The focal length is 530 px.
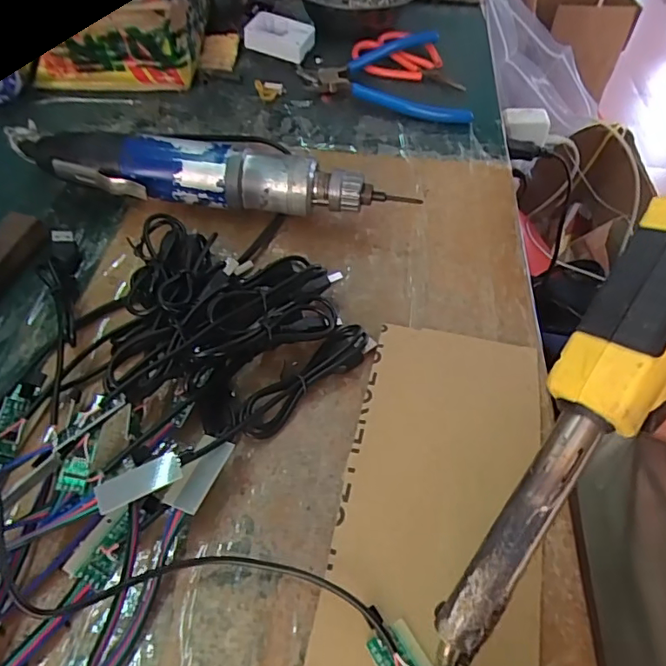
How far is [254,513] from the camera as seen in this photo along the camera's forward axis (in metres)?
0.23

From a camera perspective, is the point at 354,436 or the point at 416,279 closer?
the point at 354,436

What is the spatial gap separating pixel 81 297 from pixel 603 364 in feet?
0.89

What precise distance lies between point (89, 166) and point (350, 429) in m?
0.24

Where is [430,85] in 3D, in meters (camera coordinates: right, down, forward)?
(0.088, -0.222, 0.475)

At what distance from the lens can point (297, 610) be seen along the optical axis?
208mm

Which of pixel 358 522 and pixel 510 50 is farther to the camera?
pixel 510 50

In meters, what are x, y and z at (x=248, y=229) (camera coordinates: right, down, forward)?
(-0.056, -0.069, 0.351)

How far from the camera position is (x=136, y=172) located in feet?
1.10

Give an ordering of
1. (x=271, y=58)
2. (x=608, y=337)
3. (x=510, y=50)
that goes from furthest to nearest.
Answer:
(x=510, y=50) → (x=271, y=58) → (x=608, y=337)

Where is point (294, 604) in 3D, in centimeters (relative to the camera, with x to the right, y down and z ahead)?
(-1.5, 10.7, 20.9)

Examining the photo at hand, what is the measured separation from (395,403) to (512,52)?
0.48 metres

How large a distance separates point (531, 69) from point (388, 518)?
572 millimetres

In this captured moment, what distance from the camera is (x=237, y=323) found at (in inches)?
10.25

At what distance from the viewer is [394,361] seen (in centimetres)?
28.0

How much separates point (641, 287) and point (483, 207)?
20.6cm

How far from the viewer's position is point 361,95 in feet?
1.48

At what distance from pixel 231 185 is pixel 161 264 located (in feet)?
0.24

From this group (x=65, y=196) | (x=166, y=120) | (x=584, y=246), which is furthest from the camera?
(x=584, y=246)

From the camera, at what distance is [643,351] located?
0.16m

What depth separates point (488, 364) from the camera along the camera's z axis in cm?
27.9

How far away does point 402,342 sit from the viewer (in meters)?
0.29

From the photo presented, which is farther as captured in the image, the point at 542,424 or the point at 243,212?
the point at 243,212
